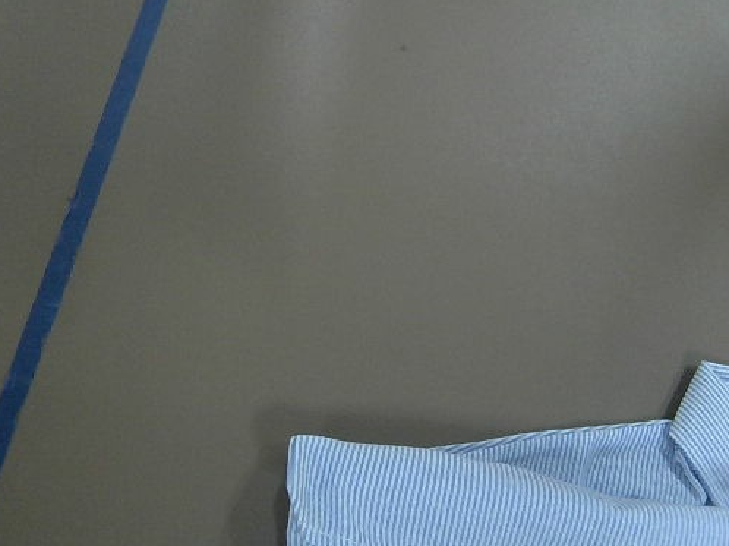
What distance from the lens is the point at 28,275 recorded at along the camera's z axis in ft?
0.974

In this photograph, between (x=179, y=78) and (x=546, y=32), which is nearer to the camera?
(x=179, y=78)

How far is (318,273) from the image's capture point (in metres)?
0.318

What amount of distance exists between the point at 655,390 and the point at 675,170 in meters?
0.120

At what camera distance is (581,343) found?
0.334 m

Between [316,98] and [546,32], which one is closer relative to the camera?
[316,98]

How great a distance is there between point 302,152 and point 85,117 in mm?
97

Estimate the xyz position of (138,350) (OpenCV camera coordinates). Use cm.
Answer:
(-9.7, 3.3, 29.9)

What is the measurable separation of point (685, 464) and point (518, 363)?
0.098m

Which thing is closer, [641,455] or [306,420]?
[306,420]

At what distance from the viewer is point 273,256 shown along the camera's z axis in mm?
316

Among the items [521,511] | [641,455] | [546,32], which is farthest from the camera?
[546,32]

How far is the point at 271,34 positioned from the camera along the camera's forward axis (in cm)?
33.6

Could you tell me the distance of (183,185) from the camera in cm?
31.5

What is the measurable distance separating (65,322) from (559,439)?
0.229 metres

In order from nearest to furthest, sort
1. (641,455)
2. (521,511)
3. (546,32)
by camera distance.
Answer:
(521,511)
(641,455)
(546,32)

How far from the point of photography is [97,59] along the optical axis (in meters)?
0.319

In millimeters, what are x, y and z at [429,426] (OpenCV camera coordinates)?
(30, 71, 314)

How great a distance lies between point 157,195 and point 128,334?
6.3 centimetres

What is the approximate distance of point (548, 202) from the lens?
1.132ft

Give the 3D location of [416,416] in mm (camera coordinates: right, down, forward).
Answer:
(24, 66, 314)

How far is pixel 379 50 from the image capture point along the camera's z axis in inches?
13.57

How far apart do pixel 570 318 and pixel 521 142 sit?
0.307 feet
